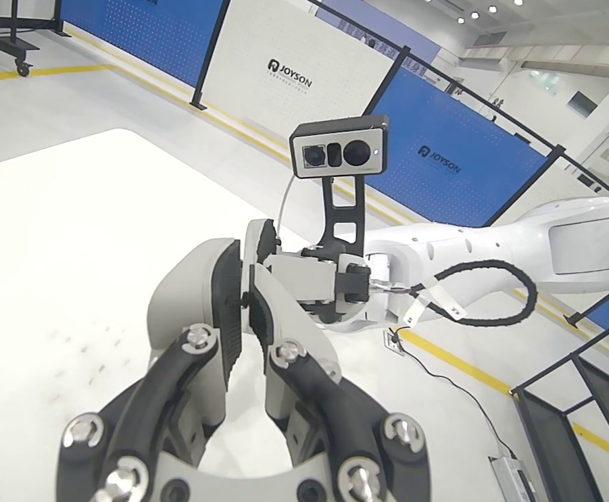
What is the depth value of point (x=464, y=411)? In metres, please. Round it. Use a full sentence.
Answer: The camera sees point (x=464, y=411) at a depth of 1.8 meters.
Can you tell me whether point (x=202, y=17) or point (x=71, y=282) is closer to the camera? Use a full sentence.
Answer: From the camera's viewpoint, the closer of point (x=202, y=17) and point (x=71, y=282) is point (x=71, y=282).
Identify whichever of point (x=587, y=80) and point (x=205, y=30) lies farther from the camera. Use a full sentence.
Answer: Of point (x=587, y=80) and point (x=205, y=30), the more remote from the camera is point (x=587, y=80).
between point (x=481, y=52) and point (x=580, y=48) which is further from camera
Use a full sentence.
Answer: Between point (x=580, y=48) and point (x=481, y=52), the one that lies farther from the camera is point (x=481, y=52).
